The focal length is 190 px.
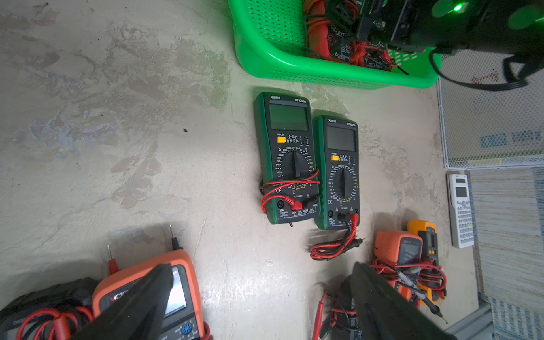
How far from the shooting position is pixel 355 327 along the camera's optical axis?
25.2 cm

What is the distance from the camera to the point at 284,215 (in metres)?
0.244

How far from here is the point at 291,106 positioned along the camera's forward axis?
0.894 feet

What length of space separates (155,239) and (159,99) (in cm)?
15.3

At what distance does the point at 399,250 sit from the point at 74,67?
0.488 meters

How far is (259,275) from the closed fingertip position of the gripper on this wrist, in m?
0.186

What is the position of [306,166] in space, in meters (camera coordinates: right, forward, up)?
(0.058, 0.267, -0.001)

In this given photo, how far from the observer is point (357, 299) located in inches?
3.61

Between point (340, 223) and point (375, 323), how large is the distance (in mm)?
225

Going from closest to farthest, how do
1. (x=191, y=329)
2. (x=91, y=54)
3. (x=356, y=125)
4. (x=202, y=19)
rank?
(x=191, y=329) < (x=91, y=54) < (x=202, y=19) < (x=356, y=125)

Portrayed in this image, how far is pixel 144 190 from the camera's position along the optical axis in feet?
0.697

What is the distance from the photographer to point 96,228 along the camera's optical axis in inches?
7.57

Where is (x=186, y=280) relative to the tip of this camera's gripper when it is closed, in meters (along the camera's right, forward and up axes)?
(-0.076, 0.088, -0.053)

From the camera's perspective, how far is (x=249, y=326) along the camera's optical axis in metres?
0.246

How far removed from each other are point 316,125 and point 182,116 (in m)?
0.194

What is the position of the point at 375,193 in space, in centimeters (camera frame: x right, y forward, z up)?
(21.4, 36.8, -5.0)

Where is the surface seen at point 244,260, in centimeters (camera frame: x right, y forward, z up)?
(-2.8, 25.1, -11.7)

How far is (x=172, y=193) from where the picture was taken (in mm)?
224

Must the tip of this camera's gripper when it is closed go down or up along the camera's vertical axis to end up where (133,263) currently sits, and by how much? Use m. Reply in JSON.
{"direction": "down", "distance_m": 0.047}

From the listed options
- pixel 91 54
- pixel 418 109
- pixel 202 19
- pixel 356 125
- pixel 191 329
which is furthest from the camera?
pixel 418 109

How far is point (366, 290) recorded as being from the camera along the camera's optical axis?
0.284 feet

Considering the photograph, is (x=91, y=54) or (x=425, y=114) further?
(x=425, y=114)

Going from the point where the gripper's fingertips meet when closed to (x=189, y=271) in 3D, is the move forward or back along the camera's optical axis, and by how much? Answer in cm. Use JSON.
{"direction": "forward", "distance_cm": 9.0}

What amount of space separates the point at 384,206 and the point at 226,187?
31.8cm

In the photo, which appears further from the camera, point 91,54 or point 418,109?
point 418,109

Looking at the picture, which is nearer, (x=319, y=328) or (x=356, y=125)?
(x=319, y=328)

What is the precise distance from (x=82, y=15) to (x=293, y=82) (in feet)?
0.878
